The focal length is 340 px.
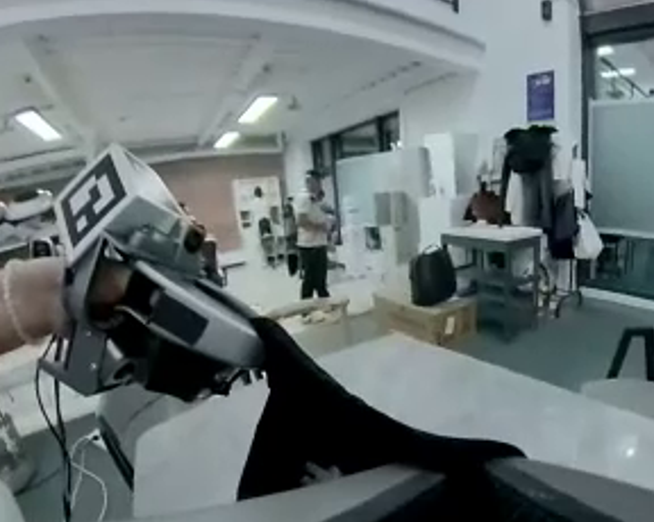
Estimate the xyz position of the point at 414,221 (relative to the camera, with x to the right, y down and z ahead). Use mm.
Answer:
(936, -451, 3746)

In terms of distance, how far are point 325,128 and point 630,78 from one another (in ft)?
12.936

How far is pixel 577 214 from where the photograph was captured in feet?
6.780

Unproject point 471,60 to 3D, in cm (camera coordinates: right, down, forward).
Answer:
(127.3, -206.9, 300.2)

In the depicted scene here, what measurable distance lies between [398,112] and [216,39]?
2436 millimetres

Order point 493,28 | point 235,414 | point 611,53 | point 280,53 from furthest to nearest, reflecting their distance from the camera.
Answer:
point 280,53 → point 493,28 → point 611,53 → point 235,414

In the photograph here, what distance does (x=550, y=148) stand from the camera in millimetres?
2228

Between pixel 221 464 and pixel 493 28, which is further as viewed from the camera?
pixel 493 28

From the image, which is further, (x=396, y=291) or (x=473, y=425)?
(x=396, y=291)

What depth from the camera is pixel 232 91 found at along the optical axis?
417.5cm

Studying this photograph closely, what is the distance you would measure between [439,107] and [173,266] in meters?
3.992

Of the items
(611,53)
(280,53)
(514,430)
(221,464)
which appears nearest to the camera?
(514,430)

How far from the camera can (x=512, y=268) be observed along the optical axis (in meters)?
2.078

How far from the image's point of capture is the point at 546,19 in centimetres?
225.6

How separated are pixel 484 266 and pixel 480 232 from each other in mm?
393

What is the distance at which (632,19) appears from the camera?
174.1 centimetres

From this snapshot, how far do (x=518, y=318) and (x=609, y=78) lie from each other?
2316mm

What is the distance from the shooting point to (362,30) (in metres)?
2.530

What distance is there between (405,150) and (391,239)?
3.438 ft

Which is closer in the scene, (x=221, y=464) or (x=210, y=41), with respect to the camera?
(x=221, y=464)

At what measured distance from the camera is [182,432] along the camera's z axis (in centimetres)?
62.1

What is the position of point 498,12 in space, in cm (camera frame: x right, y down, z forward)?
(141.4, -248.9, 267.7)

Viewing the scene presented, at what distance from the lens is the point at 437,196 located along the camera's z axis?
343.8 cm
